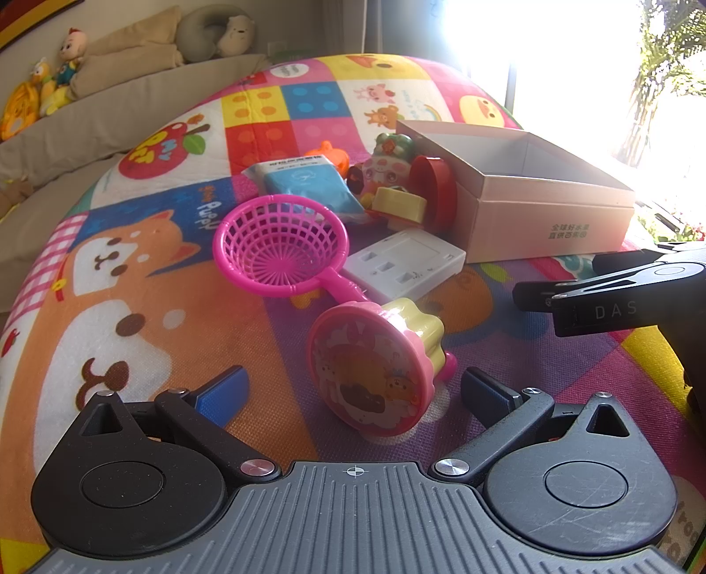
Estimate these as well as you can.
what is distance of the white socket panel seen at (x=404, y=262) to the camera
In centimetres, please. 20.1 cm
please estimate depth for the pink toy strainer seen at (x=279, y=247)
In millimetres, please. 219 mm
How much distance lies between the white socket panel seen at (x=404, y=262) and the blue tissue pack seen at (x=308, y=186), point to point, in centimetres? 9.7 cm
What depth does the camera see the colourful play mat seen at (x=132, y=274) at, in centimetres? 22.1 cm
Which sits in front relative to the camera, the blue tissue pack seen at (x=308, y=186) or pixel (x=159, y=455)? pixel (x=159, y=455)
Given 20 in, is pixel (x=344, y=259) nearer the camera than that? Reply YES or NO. YES
